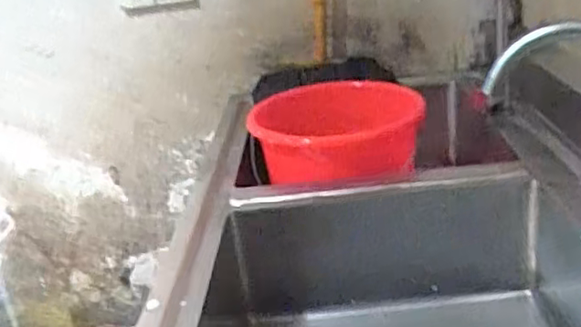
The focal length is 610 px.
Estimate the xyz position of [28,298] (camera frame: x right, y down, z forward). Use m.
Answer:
(-0.794, 0.409, 1.894)

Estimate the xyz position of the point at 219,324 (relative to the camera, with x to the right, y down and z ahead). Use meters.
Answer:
(-0.117, 0.267, 1.021)

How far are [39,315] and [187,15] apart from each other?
104.9 centimetres

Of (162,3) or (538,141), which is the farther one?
(162,3)

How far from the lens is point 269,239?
3.377 ft

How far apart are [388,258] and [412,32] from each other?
0.835 metres

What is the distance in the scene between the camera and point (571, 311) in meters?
0.952

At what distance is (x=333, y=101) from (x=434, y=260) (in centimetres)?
42.2

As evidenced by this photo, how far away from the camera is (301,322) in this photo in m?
1.021

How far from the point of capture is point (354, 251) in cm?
103.2

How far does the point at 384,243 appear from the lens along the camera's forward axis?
1026 mm

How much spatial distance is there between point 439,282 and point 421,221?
118 mm

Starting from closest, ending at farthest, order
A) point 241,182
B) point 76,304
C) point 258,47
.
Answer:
point 241,182 → point 258,47 → point 76,304

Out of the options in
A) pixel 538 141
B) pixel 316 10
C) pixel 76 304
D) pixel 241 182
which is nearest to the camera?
pixel 538 141

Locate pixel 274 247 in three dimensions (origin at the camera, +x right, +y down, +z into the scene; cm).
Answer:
(-2.7, 14.1, 103.6)

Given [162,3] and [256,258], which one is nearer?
[256,258]

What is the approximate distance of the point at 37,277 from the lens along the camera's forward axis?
1871 mm

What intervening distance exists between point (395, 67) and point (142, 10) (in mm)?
693

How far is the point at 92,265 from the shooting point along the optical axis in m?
1.869

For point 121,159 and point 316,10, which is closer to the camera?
point 316,10

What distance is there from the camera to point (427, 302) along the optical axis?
39.70 inches

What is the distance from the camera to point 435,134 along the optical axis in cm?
160.2

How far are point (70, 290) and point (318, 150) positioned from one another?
1.182 meters
